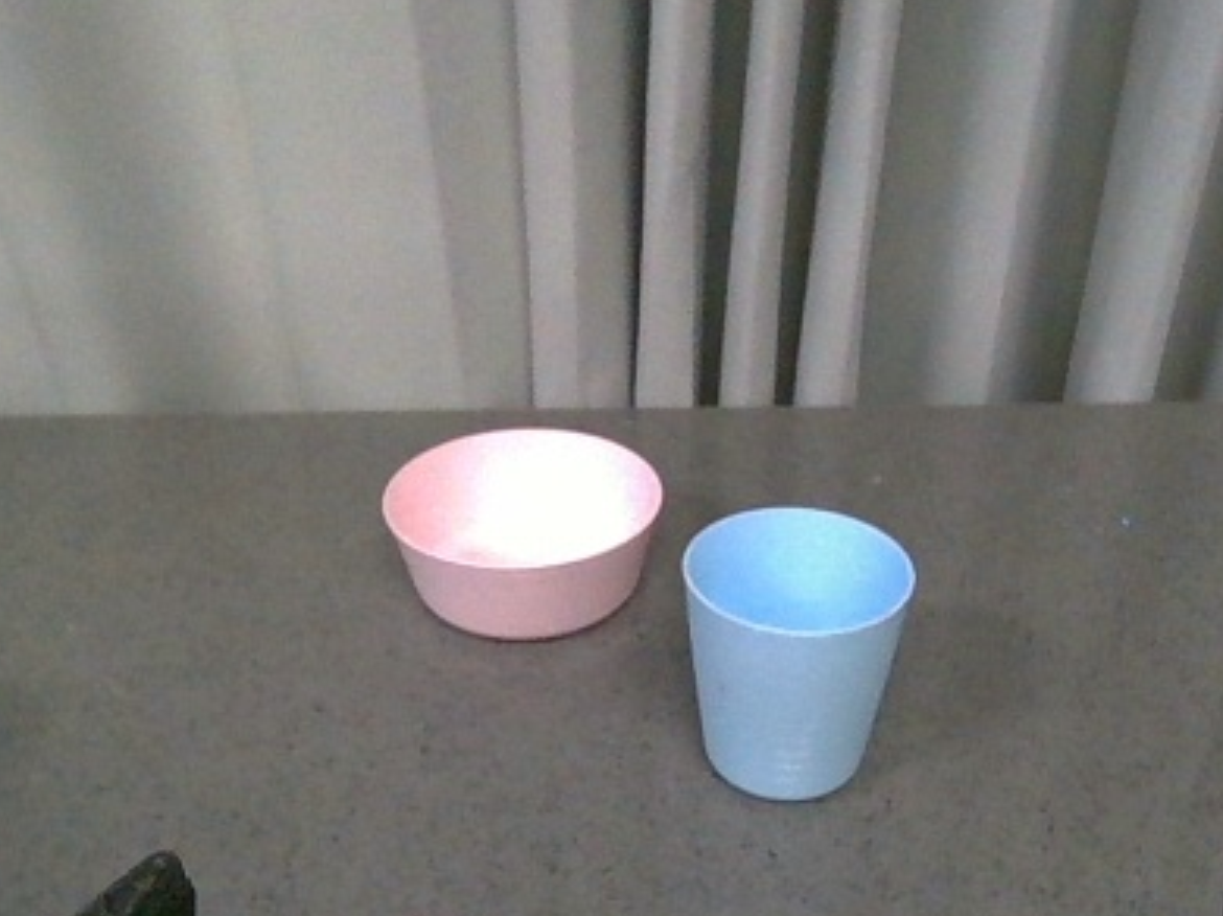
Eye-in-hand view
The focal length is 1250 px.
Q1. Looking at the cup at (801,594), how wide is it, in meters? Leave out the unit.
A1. 0.065

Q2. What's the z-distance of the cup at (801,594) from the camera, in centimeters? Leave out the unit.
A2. 45.6

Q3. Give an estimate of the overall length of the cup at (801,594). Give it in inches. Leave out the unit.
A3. 4.0

